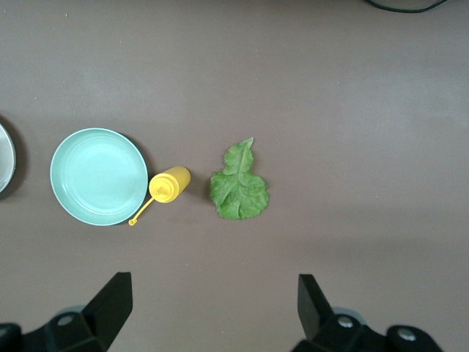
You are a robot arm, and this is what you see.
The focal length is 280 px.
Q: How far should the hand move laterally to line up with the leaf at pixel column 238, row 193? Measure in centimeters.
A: right by 1.9 cm
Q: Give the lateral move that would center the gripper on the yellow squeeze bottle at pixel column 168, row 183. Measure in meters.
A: left by 0.090 m
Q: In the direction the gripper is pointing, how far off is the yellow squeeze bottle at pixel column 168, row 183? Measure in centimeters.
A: 27.8 cm
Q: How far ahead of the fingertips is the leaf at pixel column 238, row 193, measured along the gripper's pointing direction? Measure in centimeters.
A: 41.3 cm
